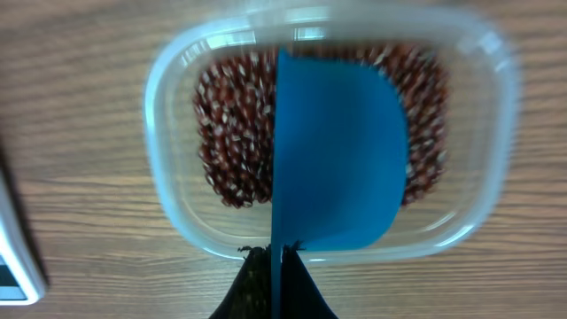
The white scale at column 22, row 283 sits 250 mm from the gripper's fingertips.
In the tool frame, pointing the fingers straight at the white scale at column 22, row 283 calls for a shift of 205 mm to the left and 112 mm down.
